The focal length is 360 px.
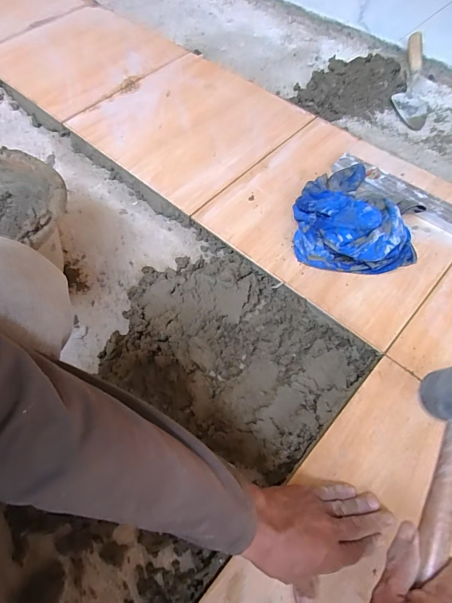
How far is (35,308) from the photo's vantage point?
24.9cm

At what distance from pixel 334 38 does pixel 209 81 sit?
0.44 meters

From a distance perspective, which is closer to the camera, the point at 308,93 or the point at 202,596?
the point at 202,596

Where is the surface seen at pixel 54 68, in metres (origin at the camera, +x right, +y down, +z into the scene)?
(-0.419, -0.569, 0.879)

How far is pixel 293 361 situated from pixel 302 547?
0.819 ft

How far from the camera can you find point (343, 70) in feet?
2.83

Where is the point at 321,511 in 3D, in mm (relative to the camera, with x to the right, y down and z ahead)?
(100, 220, 375)

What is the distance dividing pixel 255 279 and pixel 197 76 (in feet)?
1.87

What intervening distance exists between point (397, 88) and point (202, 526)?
3.320 feet

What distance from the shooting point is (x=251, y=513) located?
1.042ft

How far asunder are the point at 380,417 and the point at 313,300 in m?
0.19

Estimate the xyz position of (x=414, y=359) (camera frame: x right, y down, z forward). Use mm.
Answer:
(273, 84, 522)

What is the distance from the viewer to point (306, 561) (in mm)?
339

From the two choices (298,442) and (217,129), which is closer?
(298,442)

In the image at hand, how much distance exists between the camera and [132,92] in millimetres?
837

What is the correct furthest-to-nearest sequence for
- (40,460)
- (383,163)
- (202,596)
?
(383,163), (202,596), (40,460)

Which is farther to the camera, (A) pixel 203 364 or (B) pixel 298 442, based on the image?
(A) pixel 203 364

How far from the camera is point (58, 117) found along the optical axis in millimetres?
809

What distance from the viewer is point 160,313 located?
21.91 inches

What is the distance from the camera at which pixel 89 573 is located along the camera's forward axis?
421 mm

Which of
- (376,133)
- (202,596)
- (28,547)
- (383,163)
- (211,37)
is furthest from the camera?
(211,37)

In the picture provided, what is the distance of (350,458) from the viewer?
451 mm

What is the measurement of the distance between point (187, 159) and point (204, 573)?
68.3cm
